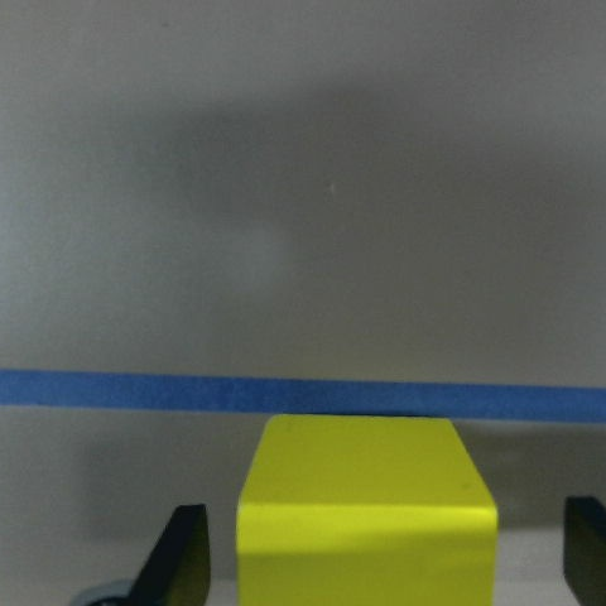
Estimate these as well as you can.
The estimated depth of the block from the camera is 11.1 centimetres.
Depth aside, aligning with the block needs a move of 0.7 centimetres to the left and 2.4 centimetres up.
